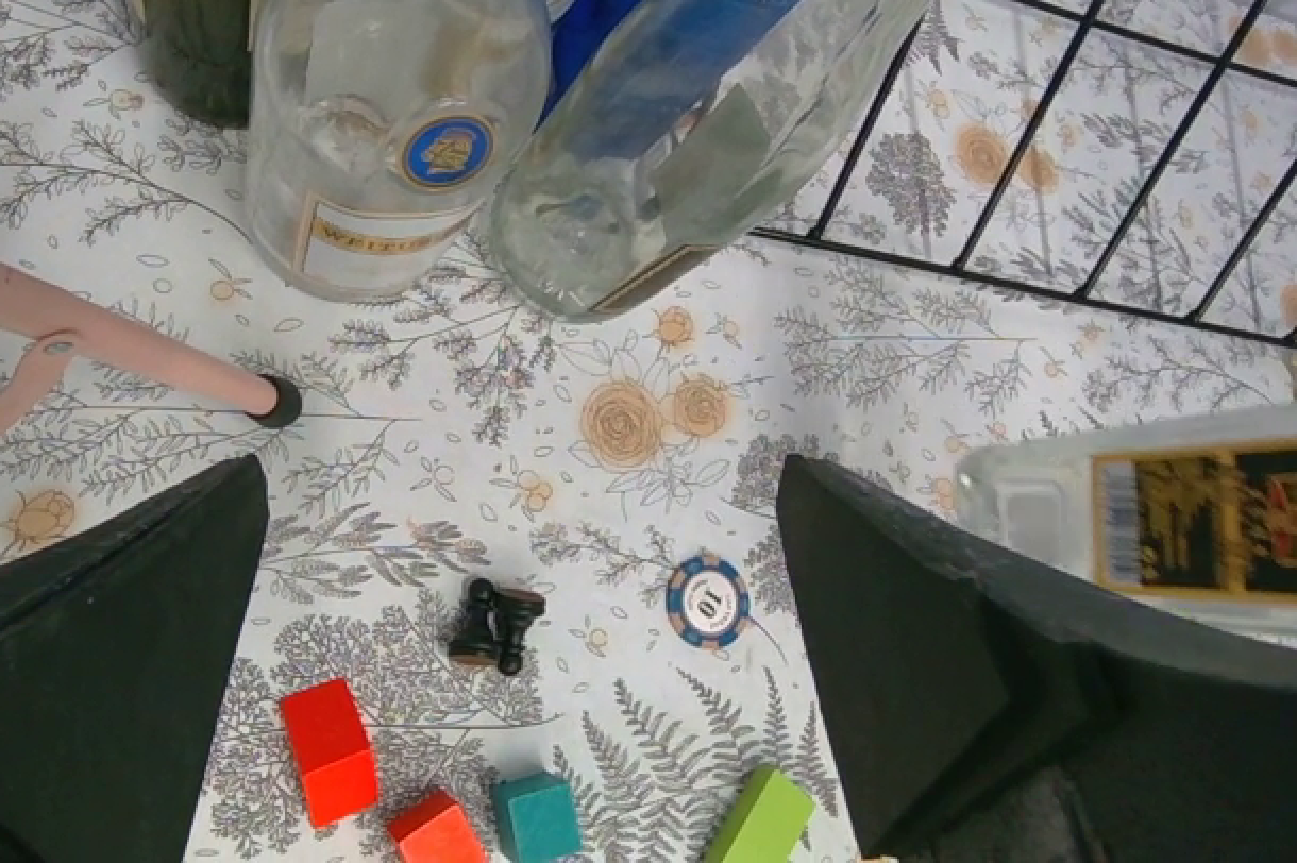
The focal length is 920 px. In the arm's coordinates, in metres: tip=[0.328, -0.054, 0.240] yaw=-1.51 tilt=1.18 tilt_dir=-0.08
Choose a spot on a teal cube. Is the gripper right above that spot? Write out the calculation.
Teal cube: at (534, 800)
Spot straight below the gripper: (336, 566)
Gap right in the picture ≈ 0.075 m
Gap up in the picture ≈ -0.085 m
Picture right, in the arm's axes = (cos(yaw), sin(yaw)) = (cos(-1.51), sin(-1.51)) = (0.061, -0.998)
Picture up, in the arm's axes = (-sin(yaw), cos(yaw)) = (0.998, 0.061)
Move = gap right × picture right + gap up × picture up = 0.075 × (0.061, -0.998) + (-0.085) × (0.998, 0.061) = (-0.080, -0.080) m
New position = tip + move = (0.328, -0.054) + (-0.080, -0.080) = (0.248, -0.134) m
Length of the move = √((-0.080)² + (-0.080)²) = 0.113 m
Lined up (within 0.02 m)? 0.113 ≥ 0.02, so no
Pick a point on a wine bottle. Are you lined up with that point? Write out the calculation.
Wine bottle: at (615, 213)
Spot straight below the gripper: (336, 566)
Gap right in the picture ≈ 0.078 m
Gap up in the picture ≈ 0.118 m
Picture right, in the arm's axes = (cos(yaw), sin(yaw)) = (cos(-1.51), sin(-1.51)) = (0.061, -0.998)
Picture up, in the arm's axes = (-sin(yaw), cos(yaw)) = (0.998, 0.061)
Move = gap right × picture right + gap up × picture up = 0.078 × (0.061, -0.998) + 0.118 × (0.998, 0.061) = (0.123, -0.071) m
New position = tip + move = (0.328, -0.054) + (0.123, -0.071) = (0.451, -0.125) m
Length of the move = √(0.123² + (-0.071)²) = 0.142 m
Lined up (within 0.02 m)? 0.142 ≥ 0.02, so no
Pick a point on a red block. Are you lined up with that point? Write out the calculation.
Red block: at (334, 757)
Spot straight below the gripper: (336, 566)
Gap right in the picture ≈ 0.001 m
Gap up in the picture ≈ -0.067 m
Picture right, in the arm's axes = (cos(yaw), sin(yaw)) = (cos(-1.51), sin(-1.51)) = (0.061, -0.998)
Picture up, in the arm's axes = (-sin(yaw), cos(yaw)) = (0.998, 0.061)
Move = gap right × picture right + gap up × picture up = 0.001 × (0.061, -0.998) + (-0.067) × (0.998, 0.061) = (-0.067, -0.005) m
New position = tip + move = (0.328, -0.054) + (-0.067, -0.005) = (0.261, -0.059) m
Length of the move = √((-0.067)² + (-0.005)²) = 0.067 m
Lined up (within 0.02 m)? 0.067 ≥ 0.02, so no
